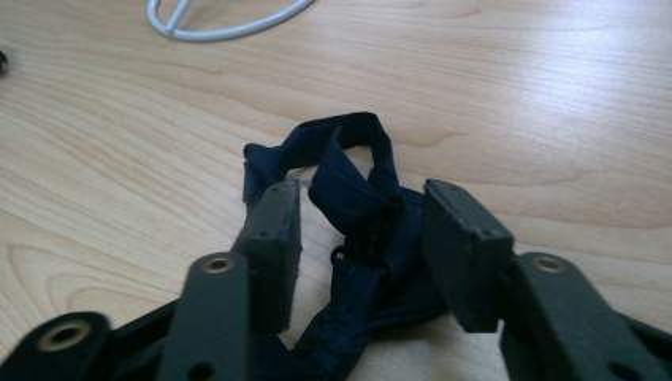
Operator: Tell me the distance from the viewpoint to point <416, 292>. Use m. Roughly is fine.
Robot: Around 0.09 metres.
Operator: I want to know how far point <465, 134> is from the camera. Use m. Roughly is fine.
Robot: It's 0.15 metres away.
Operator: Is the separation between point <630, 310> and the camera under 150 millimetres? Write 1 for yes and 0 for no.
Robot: 1
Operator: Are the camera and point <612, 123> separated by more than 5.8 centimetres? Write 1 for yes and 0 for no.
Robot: 1
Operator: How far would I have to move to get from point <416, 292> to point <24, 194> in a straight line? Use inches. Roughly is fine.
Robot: Around 8 inches, point to point.
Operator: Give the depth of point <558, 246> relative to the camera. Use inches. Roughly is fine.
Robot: 5 inches, roughly.
